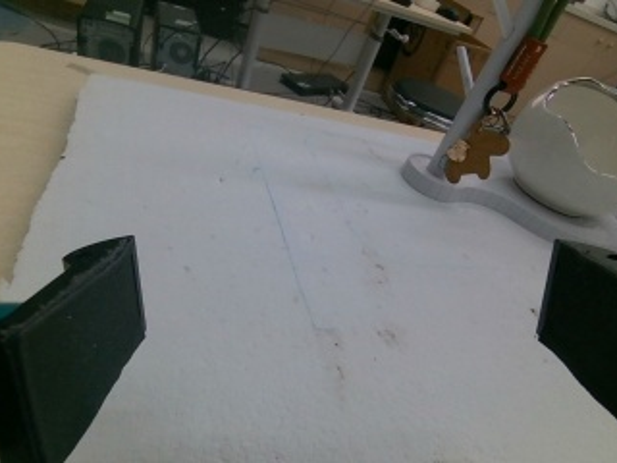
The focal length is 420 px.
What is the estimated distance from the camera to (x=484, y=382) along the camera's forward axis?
225 millimetres

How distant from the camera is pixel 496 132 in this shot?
33.5cm

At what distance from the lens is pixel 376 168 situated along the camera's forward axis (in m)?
0.38

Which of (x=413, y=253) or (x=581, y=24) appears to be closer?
(x=413, y=253)

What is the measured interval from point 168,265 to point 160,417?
81 mm

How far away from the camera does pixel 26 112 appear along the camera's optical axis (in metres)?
0.31

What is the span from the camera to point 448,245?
0.32 m

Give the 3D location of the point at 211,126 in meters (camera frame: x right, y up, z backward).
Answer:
(-0.080, 0.086, -0.342)

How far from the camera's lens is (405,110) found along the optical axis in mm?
1318

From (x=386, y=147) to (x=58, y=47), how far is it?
6.539 ft

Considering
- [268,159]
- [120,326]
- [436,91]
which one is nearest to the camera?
[120,326]

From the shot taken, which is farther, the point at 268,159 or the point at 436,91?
the point at 436,91

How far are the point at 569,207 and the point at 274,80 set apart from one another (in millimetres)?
2160

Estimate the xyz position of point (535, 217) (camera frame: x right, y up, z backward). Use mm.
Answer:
(206, 13, -384)

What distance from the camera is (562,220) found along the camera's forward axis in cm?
39.4

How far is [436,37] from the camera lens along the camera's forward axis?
7.374 feet

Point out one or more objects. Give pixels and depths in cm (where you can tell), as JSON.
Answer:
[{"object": "brown bear keychain", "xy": [471, 157], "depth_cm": 35.1}, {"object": "bowl", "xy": [583, 145]}]

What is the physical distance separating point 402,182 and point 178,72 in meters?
1.42
